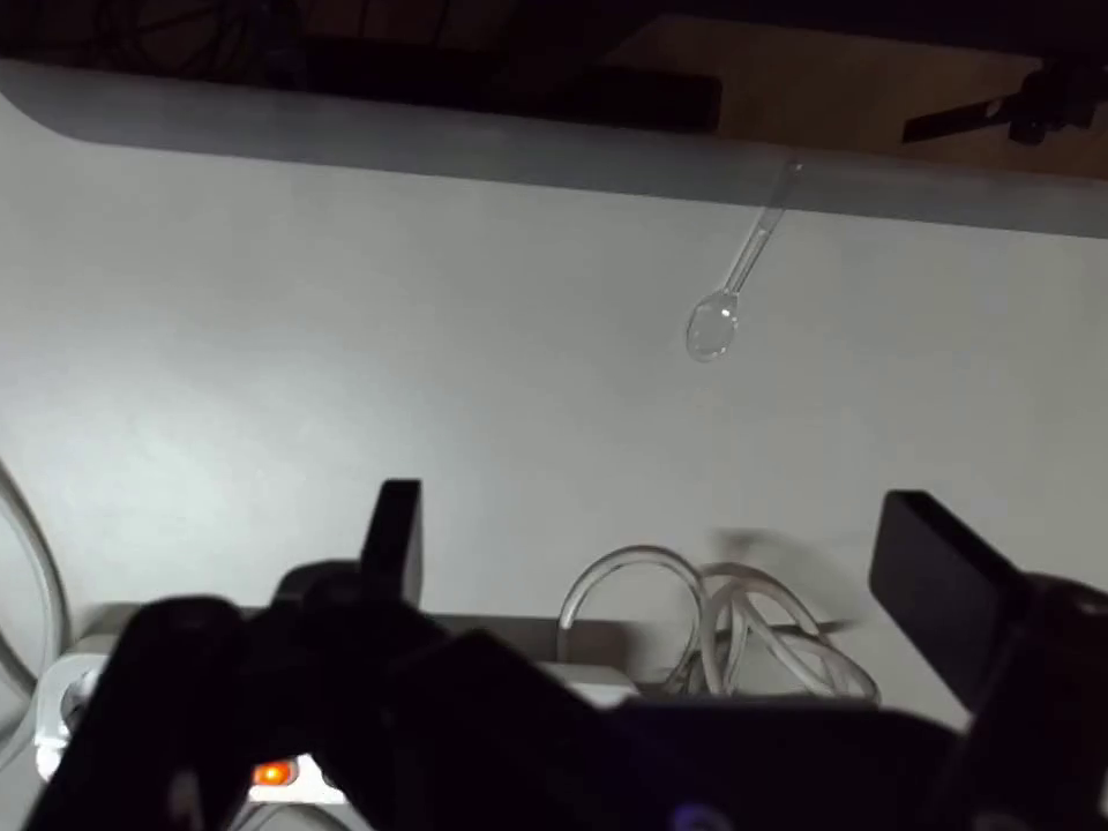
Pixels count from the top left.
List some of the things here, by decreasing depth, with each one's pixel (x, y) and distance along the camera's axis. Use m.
white cable: [809, 654]; 0.531 m
clear plastic spoon: [712, 324]; 0.468 m

